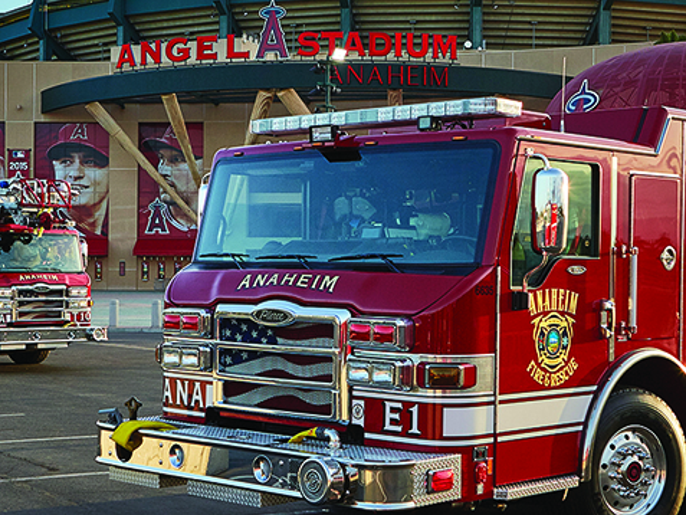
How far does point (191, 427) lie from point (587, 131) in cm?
330

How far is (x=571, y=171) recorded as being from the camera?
7621 mm

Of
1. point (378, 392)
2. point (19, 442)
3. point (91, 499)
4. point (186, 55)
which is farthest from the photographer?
point (186, 55)

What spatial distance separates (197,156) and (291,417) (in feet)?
238

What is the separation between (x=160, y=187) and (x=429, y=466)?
72.4m

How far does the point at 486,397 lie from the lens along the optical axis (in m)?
7.08

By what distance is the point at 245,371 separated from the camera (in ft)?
25.2

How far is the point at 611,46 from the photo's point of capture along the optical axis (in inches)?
2796

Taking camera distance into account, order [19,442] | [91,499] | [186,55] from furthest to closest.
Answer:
[186,55], [19,442], [91,499]

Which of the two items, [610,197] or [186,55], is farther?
[186,55]

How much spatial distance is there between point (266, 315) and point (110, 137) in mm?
72653

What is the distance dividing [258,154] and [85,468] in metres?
4.36

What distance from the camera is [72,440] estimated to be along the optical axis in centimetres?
1325

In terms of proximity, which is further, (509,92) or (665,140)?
(509,92)

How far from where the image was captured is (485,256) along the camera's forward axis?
712cm

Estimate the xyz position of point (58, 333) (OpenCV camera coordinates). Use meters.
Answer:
(-5.22, 1.38, 22.70)

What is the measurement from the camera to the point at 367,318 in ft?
23.3

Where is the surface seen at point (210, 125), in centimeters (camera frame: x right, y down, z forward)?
(-842, -837, 7858)

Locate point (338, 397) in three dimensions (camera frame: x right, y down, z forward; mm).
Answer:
(-26, 809, 7188)

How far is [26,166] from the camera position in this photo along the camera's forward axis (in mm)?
76758

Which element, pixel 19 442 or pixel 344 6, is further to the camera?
pixel 344 6

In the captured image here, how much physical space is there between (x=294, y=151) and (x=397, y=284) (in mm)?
1537

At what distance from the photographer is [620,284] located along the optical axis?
313 inches
